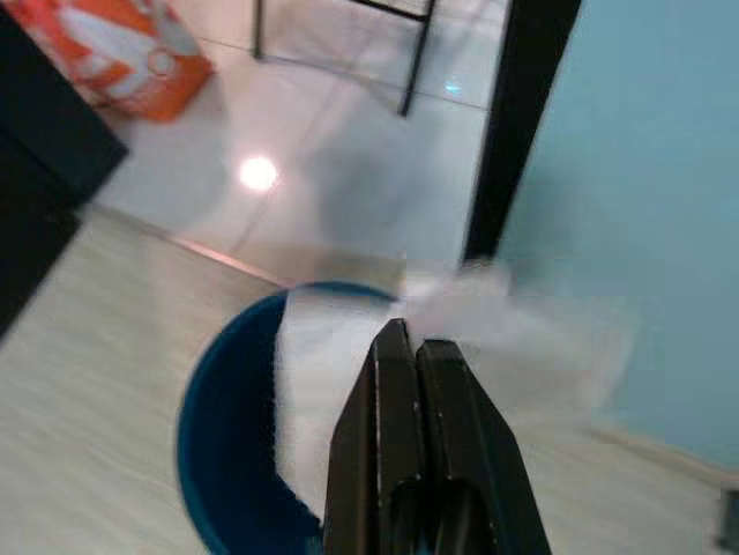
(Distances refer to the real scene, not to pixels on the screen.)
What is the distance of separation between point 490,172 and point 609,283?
130mm

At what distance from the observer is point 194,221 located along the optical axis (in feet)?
2.927

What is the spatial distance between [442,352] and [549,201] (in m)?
0.220

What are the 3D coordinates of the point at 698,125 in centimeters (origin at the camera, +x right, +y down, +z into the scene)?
(13.9, -6.3, 19.7)

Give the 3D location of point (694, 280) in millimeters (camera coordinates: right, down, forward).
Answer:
(201, 3, 288)

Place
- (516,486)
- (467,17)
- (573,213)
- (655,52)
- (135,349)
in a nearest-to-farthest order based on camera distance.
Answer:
(516,486), (655,52), (573,213), (135,349), (467,17)

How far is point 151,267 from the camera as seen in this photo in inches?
34.25

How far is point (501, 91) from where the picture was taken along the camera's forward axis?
0.732ft

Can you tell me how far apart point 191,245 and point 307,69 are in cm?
45.1

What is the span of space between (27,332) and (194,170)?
424 mm

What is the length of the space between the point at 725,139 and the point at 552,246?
12.8cm

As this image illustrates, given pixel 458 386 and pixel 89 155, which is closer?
pixel 458 386

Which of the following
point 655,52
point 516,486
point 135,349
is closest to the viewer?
point 516,486

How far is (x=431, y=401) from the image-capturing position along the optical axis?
7.5cm

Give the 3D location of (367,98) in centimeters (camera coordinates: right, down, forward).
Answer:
(-0.2, -36.0, 95.2)

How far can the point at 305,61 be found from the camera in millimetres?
1009

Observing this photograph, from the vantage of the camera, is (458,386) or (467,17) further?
(467,17)

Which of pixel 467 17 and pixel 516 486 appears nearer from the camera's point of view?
pixel 516 486

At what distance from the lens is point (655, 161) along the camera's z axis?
22.1cm

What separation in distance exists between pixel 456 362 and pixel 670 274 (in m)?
0.271

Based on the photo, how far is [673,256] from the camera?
0.276 metres

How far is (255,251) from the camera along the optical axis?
2.820 feet

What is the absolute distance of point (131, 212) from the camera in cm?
91.4
